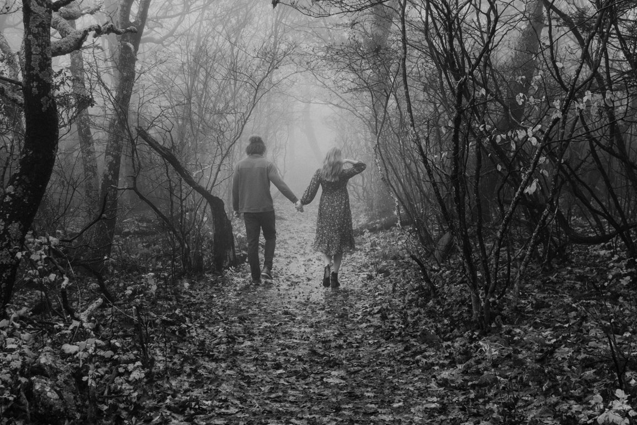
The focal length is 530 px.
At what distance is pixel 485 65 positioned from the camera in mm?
5379

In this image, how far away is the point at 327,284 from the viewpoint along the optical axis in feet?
29.0

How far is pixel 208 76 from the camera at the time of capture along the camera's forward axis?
12347 mm

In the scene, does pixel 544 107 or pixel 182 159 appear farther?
pixel 182 159

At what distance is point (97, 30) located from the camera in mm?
5085

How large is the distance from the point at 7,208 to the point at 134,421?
6.21 feet

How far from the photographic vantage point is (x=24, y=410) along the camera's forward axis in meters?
3.71

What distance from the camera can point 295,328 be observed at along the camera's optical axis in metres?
6.63

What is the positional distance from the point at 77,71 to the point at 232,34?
6010mm

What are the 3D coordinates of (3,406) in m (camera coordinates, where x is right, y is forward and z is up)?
(-2.16, 3.64, -1.33)

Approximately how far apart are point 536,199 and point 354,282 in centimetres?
356

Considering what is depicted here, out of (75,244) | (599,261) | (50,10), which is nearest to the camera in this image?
(50,10)

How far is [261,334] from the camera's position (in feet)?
20.9

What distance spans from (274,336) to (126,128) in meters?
4.21

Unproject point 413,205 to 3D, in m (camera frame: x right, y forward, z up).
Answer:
(1.64, 9.18, 0.13)

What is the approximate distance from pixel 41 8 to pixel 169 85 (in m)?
10.4

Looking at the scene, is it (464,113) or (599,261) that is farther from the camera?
(599,261)

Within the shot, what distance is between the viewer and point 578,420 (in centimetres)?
340

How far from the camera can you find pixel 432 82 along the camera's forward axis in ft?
25.7

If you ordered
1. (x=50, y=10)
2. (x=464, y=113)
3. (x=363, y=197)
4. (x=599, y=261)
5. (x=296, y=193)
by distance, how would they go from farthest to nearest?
(x=296, y=193) > (x=363, y=197) > (x=599, y=261) > (x=464, y=113) > (x=50, y=10)

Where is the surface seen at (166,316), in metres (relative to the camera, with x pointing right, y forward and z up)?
(-1.82, 6.33, -1.25)

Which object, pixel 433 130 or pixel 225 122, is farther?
pixel 225 122

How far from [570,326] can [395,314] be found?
2.24 metres
